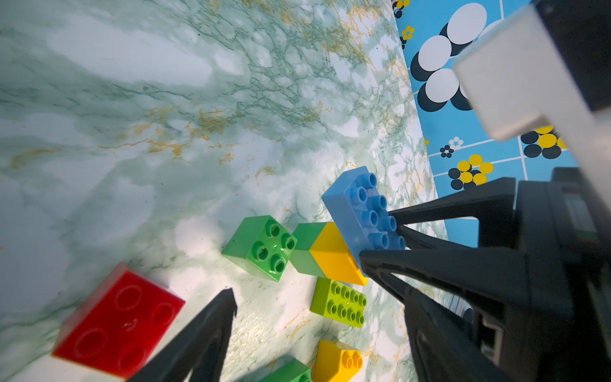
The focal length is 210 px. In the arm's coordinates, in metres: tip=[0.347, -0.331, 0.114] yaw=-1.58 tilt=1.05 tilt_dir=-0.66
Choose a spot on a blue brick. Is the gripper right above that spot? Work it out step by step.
Blue brick: at (353, 201)
Going straight down, the gripper lands at: (222, 280)
Offset right in the image ≈ 0.023 m
Offset up in the image ≈ 0.044 m
Image right, in the arm's axes = (cos(yaw), sin(yaw)) = (cos(-1.58), sin(-1.58)) = (-0.009, -1.000)
Image up, in the arm's axes = (-sin(yaw), cos(yaw)) = (1.000, -0.009)
Move = offset right × image right + offset up × image up = 0.023 × (-0.009, -1.000) + 0.044 × (1.000, -0.009) = (0.044, -0.023) m
Target = tip + move = (0.347, -0.331) + (0.044, -0.023) = (0.391, -0.354) m
Distance to move = √(0.044² + (-0.023)²) = 0.050 m
Lined up (within 0.02 m)? 0.050 ≥ 0.02, so no
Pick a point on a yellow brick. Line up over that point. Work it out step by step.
Yellow brick: at (329, 251)
Going straight down, the gripper lands at: (222, 280)
Offset right in the image ≈ 0.050 m
Offset up in the image ≈ 0.018 m
Image right, in the arm's axes = (cos(yaw), sin(yaw)) = (cos(-1.58), sin(-1.58)) = (-0.009, -1.000)
Image up, in the arm's axes = (-sin(yaw), cos(yaw)) = (1.000, -0.009)
Move = offset right × image right + offset up × image up = 0.050 × (-0.009, -1.000) + 0.018 × (1.000, -0.009) = (0.018, -0.050) m
Target = tip + move = (0.347, -0.331) + (0.018, -0.050) = (0.365, -0.381) m
Distance to move = √(0.018² + (-0.050)²) = 0.053 m
Lined up already (within 0.02 m)? 0.053 ≥ 0.02, so no
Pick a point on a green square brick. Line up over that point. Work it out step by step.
Green square brick: at (302, 236)
Going straight down, the gripper lands at: (222, 280)
Offset right in the image ≈ 0.060 m
Offset up in the image ≈ 0.031 m
Image right, in the arm's axes = (cos(yaw), sin(yaw)) = (cos(-1.58), sin(-1.58)) = (-0.009, -1.000)
Image up, in the arm's axes = (-sin(yaw), cos(yaw)) = (1.000, -0.009)
Move = offset right × image right + offset up × image up = 0.060 × (-0.009, -1.000) + 0.031 × (1.000, -0.009) = (0.030, -0.060) m
Target = tip + move = (0.347, -0.331) + (0.030, -0.060) = (0.377, -0.391) m
Distance to move = √(0.030² + (-0.060)²) = 0.067 m
Lined up already (within 0.02 m)? 0.067 ≥ 0.02, so no
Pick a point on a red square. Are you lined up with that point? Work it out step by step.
Red square: at (109, 337)
Going straight down, the gripper lands at: (222, 280)
Offset right in the image ≈ -0.062 m
Offset up in the image ≈ -0.013 m
Image right, in the arm's axes = (cos(yaw), sin(yaw)) = (cos(-1.58), sin(-1.58)) = (-0.009, -1.000)
Image up, in the arm's axes = (-sin(yaw), cos(yaw)) = (1.000, -0.009)
Move = offset right × image right + offset up × image up = -0.062 × (-0.009, -1.000) + (-0.013) × (1.000, -0.009) = (-0.012, 0.062) m
Target = tip + move = (0.347, -0.331) + (-0.012, 0.062) = (0.335, -0.269) m
Distance to move = √((-0.012)² + 0.062²) = 0.063 m
Lined up (within 0.02 m)? 0.063 ≥ 0.02, so no
